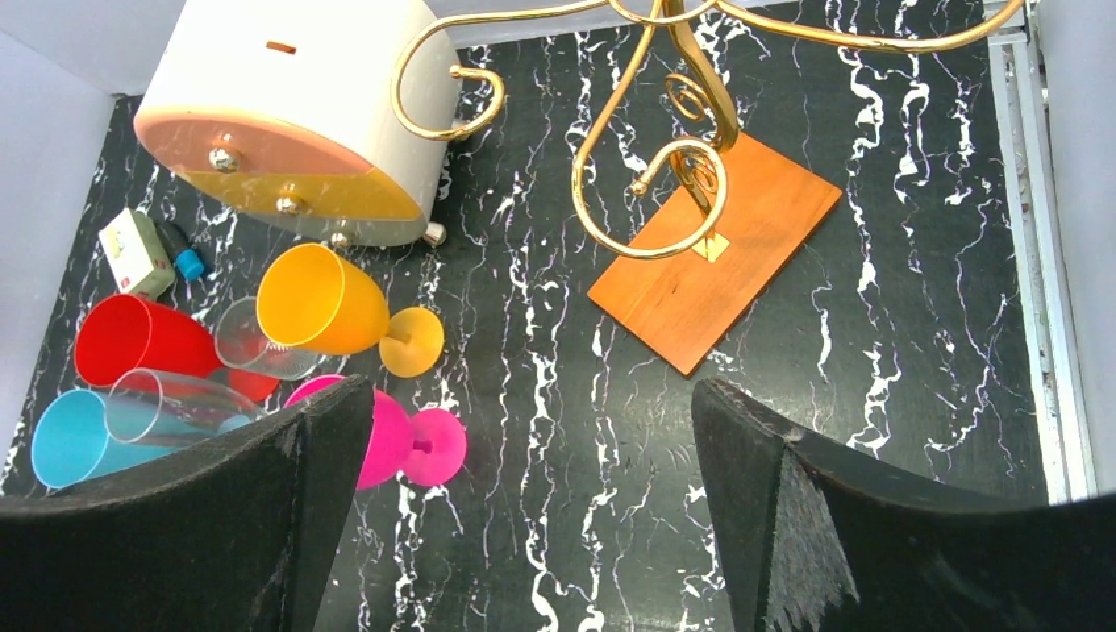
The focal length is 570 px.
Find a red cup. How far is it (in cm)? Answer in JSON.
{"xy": [133, 335], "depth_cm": 53.0}
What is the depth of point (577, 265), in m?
0.567
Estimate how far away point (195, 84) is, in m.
0.411
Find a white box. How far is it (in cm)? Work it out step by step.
Position in the image: (129, 242)
Endpoints: (110, 266), (161, 244)
Size in the image = √((161 - 110)² + (266 - 244)²) = 56 px
Real size ≈ 6.4 cm
Depth = focal length · real size / size in the image = 570 · 6.4 / 56 = 65.1 cm
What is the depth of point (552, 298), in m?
0.564
